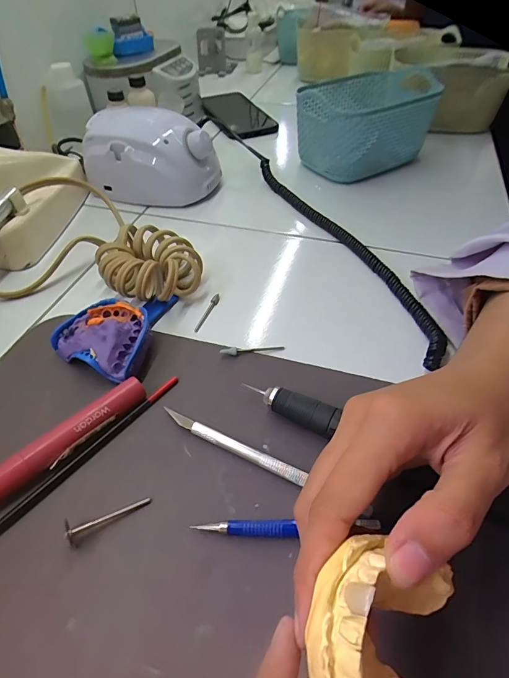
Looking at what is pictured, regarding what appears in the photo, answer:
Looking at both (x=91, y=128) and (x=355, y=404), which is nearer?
(x=355, y=404)

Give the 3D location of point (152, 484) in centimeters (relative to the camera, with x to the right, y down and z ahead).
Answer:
(-6.0, 8.5, 22.4)

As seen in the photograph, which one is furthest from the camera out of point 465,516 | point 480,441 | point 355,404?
point 355,404

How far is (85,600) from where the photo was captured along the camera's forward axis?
188 millimetres

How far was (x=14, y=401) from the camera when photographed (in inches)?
10.65

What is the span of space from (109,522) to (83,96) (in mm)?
543

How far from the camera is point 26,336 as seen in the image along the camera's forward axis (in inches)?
12.38

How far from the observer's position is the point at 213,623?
18.1cm

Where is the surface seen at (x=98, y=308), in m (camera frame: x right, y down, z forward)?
(-0.123, -0.024, 0.302)

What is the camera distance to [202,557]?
198 millimetres

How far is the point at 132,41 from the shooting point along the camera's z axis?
0.55m

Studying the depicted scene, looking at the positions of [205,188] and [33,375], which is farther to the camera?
[205,188]

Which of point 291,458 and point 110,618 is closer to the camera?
point 110,618

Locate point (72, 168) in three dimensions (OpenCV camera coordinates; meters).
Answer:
(-0.203, -0.190, 0.427)

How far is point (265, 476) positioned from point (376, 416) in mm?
102

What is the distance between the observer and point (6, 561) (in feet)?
0.65

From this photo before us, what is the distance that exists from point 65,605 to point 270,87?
89.9cm

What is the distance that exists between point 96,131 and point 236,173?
0.18 metres

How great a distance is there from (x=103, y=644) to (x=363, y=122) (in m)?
0.47

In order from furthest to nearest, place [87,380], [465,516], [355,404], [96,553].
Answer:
[87,380]
[96,553]
[355,404]
[465,516]

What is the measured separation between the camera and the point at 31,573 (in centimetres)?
19.6

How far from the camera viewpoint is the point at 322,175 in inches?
19.01
